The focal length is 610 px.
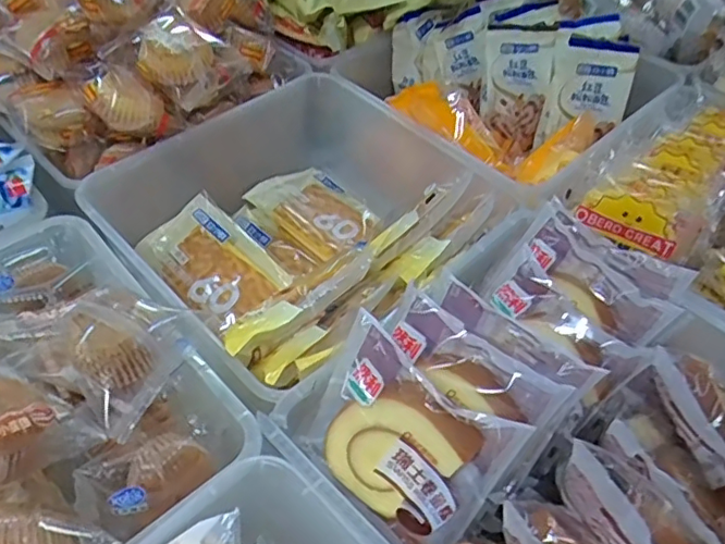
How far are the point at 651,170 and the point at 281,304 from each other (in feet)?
0.98

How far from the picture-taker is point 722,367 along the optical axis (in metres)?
0.41

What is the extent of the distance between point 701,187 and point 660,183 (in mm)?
31

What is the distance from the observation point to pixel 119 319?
363 mm

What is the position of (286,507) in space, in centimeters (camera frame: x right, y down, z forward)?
(-4.4, 13.7, 35.7)

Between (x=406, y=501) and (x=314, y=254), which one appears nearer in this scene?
(x=406, y=501)

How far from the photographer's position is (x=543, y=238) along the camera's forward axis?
432mm

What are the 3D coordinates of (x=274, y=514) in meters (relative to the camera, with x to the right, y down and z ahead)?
(-0.051, 0.141, 0.355)

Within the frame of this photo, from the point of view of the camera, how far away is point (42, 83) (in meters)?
0.50

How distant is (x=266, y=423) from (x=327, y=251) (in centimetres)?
23.7

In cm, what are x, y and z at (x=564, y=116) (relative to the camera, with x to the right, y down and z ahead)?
(17.7, -13.6, 53.7)

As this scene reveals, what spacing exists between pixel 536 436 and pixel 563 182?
229 mm

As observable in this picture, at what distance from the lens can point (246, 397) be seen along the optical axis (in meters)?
0.41

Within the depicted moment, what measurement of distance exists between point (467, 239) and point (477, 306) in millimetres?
102

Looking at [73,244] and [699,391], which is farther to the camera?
[73,244]

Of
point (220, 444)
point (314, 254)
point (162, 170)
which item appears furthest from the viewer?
point (314, 254)

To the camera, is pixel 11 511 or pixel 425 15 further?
pixel 425 15

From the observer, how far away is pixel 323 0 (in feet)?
1.80

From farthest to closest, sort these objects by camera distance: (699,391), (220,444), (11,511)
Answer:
(220,444) > (699,391) > (11,511)

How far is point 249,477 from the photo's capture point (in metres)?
0.36

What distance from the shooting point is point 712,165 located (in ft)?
1.51

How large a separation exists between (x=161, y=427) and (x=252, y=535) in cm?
11.2

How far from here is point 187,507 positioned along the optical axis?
1.150 feet
